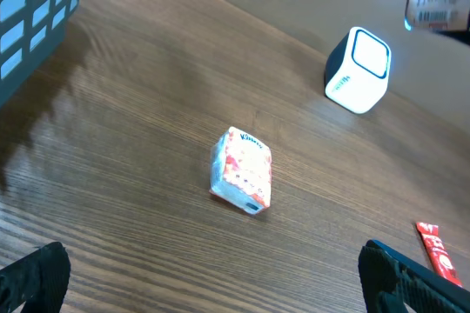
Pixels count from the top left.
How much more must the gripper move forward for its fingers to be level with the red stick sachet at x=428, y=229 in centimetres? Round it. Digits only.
22

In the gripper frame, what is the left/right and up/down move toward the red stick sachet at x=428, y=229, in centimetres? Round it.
right by 28; down by 18

